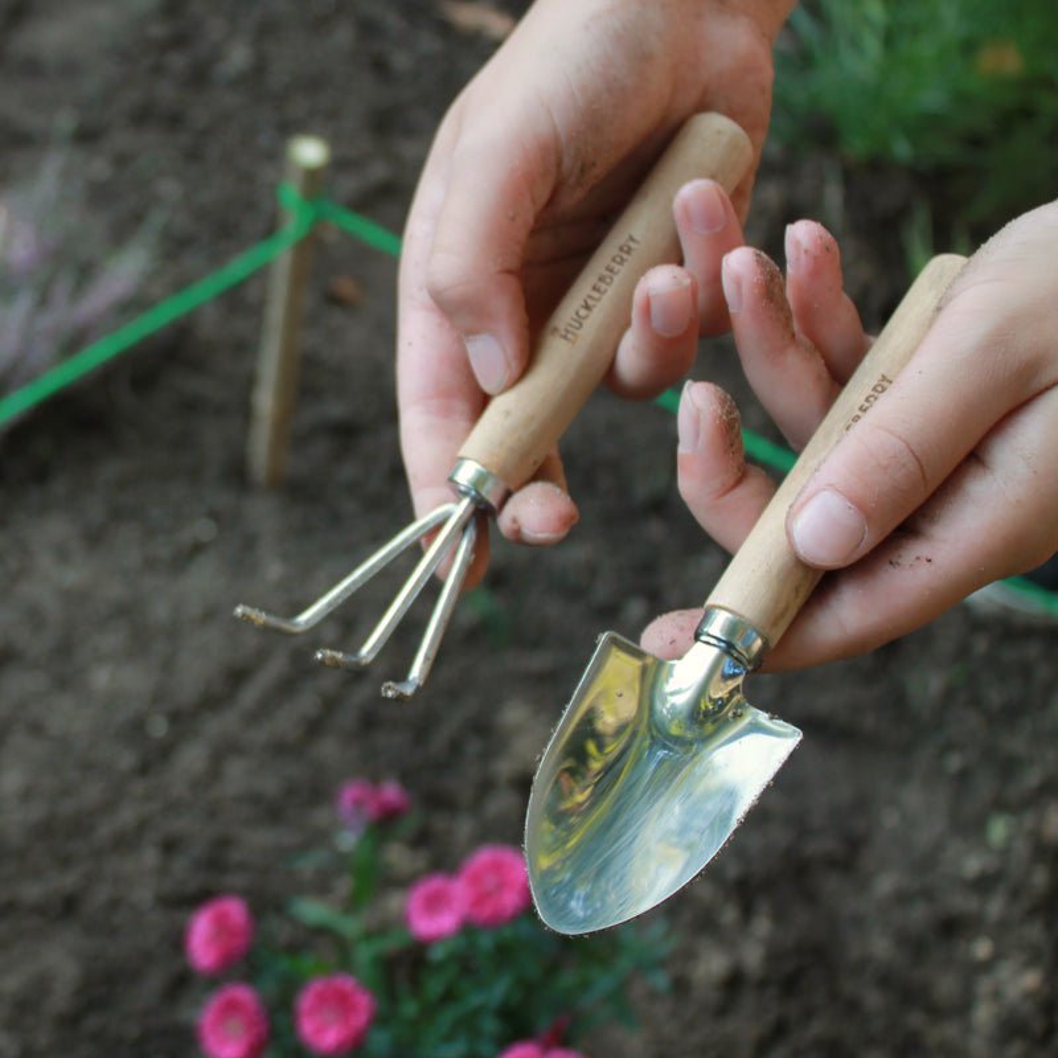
Bigger in real life: the trowel wooden handle seen at (767, 542) or the garden trowel?
1) the trowel wooden handle
2) the garden trowel
2) the garden trowel
Before I do anything, I need to know how wide the curved metal tine seen at (349, 581) is.
0.3 cm
How much jaw opening does the garden trowel require?
1) 3.3 cm
2) 5.2 cm
2) 5.2 cm
Can you tell me which is farther away, the wooden garden stake or the garden trowel?
1) the garden trowel
2) the wooden garden stake
2) the wooden garden stake
